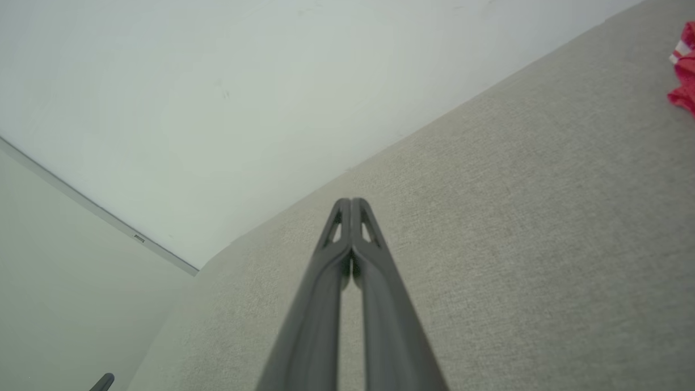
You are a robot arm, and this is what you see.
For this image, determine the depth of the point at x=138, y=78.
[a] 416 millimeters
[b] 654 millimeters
b
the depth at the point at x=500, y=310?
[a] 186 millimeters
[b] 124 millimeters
a
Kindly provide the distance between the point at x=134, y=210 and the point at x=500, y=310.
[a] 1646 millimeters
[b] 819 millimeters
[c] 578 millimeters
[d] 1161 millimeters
d
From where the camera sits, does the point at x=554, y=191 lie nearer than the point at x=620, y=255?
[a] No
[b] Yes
a
